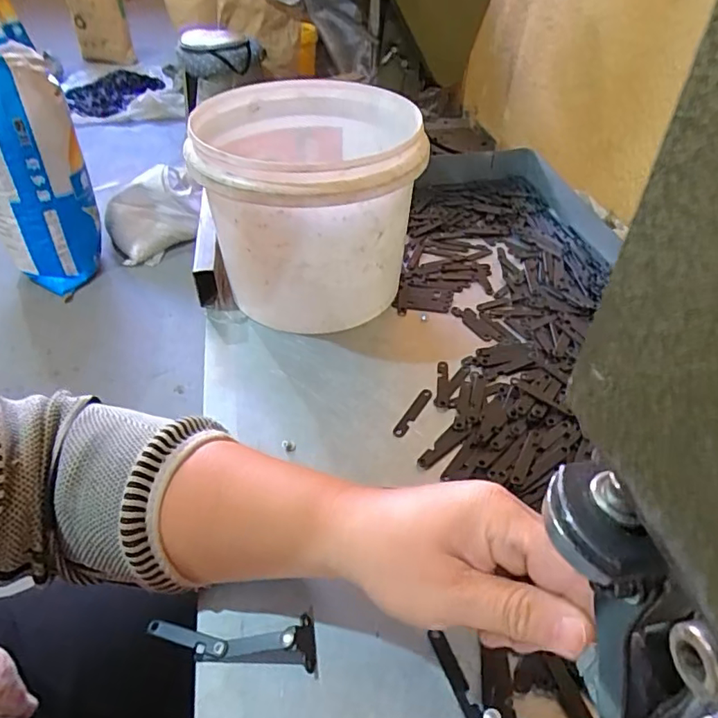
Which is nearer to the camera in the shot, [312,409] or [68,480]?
[68,480]

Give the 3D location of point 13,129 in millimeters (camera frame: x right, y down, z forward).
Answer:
(-937, -623, 1478)

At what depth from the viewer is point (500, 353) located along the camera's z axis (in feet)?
1.49

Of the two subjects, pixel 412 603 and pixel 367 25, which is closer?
pixel 412 603

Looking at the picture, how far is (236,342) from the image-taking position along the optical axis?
0.47 meters

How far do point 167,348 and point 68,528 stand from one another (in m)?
1.59

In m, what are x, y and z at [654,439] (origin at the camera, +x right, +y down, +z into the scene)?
(0.042, 0.011, 0.078)

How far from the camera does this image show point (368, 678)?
27.9 centimetres

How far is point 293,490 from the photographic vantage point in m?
0.27

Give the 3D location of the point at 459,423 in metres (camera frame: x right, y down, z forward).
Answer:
(0.073, 0.047, 0.396)

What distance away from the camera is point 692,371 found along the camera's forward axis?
0.226 feet

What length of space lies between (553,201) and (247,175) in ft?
1.26

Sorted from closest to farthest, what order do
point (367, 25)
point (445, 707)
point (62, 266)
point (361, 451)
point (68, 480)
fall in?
point (445, 707)
point (68, 480)
point (361, 451)
point (62, 266)
point (367, 25)

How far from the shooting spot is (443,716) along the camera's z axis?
0.870 feet

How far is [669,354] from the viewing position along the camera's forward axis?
7.2 cm

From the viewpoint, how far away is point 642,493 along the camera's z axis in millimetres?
82

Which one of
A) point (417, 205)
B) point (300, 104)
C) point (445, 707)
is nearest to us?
point (445, 707)

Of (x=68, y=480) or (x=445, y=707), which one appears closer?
(x=445, y=707)

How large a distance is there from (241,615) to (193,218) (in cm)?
183.9

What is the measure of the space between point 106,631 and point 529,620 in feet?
1.48

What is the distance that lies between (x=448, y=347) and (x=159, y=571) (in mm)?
279

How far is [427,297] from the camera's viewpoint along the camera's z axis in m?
0.51

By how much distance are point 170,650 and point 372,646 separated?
314 mm
